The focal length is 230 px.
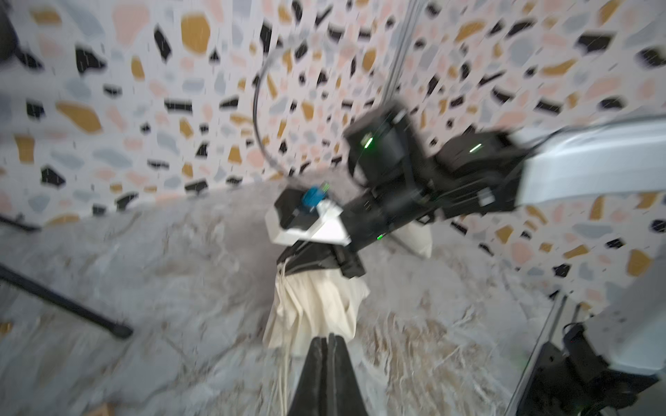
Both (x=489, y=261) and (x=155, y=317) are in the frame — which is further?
(x=489, y=261)

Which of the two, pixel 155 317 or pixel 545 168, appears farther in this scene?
pixel 155 317

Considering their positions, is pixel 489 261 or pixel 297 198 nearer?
pixel 297 198

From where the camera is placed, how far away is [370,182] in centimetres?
23.9

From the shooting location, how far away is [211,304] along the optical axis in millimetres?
407

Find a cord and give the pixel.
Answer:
(284, 359)

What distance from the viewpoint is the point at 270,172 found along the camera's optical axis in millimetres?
734

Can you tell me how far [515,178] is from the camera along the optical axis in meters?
0.201

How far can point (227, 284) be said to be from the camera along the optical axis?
0.441 m

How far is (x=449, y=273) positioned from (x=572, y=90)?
1.592ft

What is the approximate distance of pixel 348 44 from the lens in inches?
26.01

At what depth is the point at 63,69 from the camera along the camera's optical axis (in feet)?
1.213

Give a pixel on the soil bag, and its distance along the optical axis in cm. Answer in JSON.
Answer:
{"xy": [313, 305], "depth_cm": 31.4}

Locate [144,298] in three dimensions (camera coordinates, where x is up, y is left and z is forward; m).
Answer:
(-0.128, 0.308, 0.390)

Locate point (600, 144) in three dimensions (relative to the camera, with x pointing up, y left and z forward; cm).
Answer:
(5.5, -22.0, 18.9)

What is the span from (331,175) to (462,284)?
49.5 centimetres

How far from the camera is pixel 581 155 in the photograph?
189mm

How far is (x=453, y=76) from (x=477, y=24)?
11.8cm

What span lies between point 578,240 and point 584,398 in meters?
0.383
